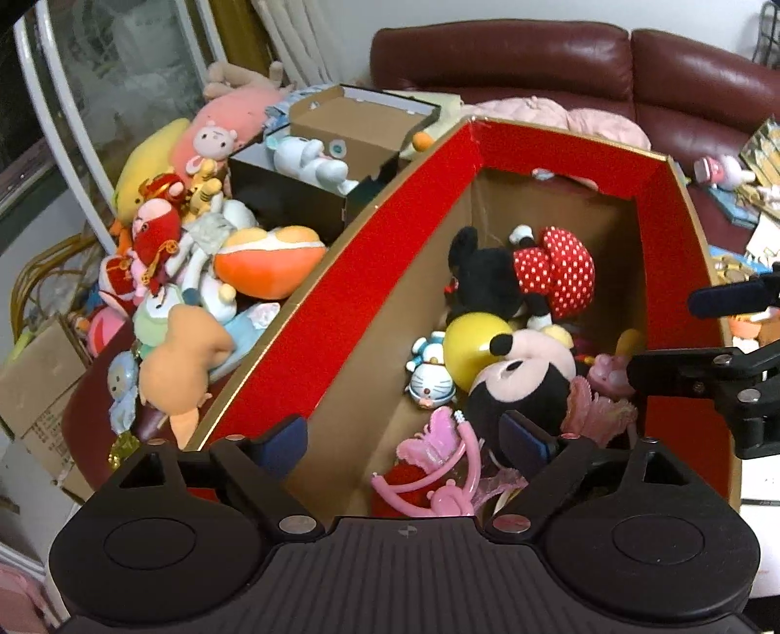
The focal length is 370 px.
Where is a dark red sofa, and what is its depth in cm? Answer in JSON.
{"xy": [536, 59], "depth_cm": 85.3}
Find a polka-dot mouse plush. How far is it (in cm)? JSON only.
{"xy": [527, 273], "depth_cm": 42.5}
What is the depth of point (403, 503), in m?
0.292
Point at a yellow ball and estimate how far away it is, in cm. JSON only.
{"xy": [468, 346], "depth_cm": 38.7}
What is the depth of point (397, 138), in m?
0.767
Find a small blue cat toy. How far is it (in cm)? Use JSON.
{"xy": [429, 376], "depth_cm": 39.7}
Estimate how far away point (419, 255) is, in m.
0.378
